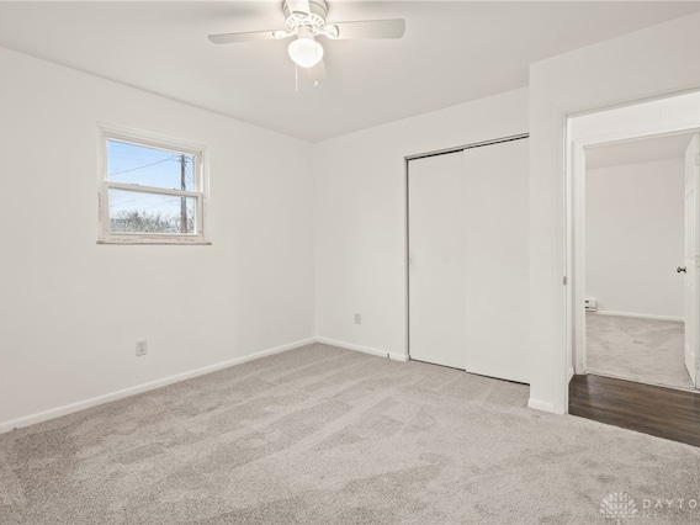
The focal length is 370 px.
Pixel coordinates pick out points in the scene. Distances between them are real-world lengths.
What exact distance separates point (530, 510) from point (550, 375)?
124cm

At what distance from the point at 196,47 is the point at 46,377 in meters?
2.51

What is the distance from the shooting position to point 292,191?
449cm

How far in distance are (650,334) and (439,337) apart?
335 centimetres

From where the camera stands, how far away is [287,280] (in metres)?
4.43

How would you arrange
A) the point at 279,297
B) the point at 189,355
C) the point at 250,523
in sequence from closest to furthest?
the point at 250,523, the point at 189,355, the point at 279,297

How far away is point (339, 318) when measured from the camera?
456 centimetres

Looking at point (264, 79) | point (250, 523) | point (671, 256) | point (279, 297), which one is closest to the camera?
point (250, 523)

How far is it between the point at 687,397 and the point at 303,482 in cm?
306

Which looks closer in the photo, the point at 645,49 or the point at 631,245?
the point at 645,49

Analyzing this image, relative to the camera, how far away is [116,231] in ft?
9.93

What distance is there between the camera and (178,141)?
3339 millimetres

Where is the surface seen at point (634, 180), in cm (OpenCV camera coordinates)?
(479, -138, 641)

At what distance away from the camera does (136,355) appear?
3089mm

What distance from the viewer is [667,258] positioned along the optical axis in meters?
6.14

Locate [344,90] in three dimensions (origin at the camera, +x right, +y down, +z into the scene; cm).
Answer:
(-5, -144, 312)

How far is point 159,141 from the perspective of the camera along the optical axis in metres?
3.25

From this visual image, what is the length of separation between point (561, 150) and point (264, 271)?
3.00 metres

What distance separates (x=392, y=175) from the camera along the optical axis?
404 cm

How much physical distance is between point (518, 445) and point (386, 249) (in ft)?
7.65

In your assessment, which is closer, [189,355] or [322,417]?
[322,417]

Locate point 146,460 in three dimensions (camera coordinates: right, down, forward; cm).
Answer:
(-116, 112, 209)

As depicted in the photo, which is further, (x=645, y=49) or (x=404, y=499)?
(x=645, y=49)
